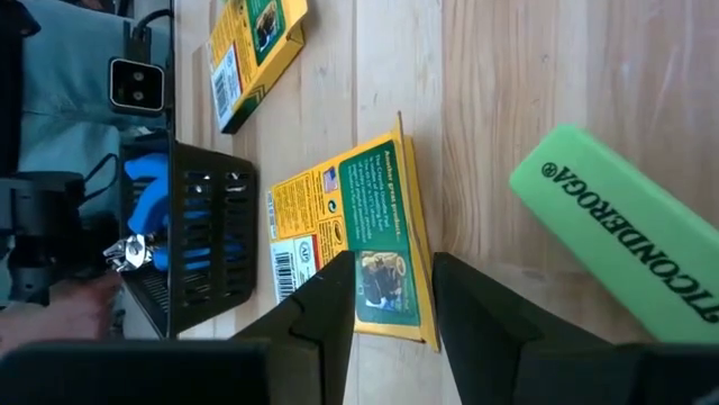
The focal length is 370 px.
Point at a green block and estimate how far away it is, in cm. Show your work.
Location: (643, 242)
Edges: (596, 276), (674, 198)
Span in the image = sqrt((674 - 596)**2 + (276 - 198)**2) = 110 px
True span ~ 2.0 cm
Depth = focal length * true span / span in the image = 370 * 2.0 / 110 = 6.7 cm
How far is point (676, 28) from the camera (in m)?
0.072
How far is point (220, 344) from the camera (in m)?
0.036
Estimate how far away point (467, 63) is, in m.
0.108
